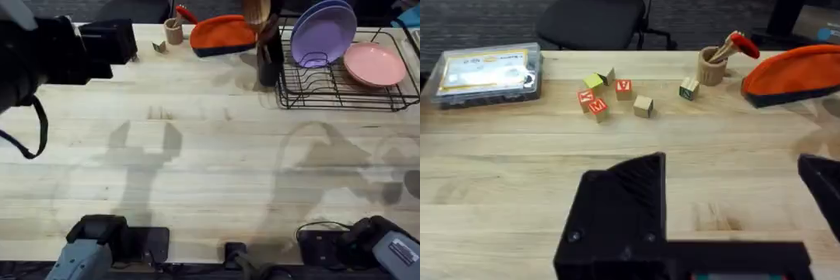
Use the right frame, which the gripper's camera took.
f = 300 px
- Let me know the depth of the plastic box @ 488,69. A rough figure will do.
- 0.62 meters.
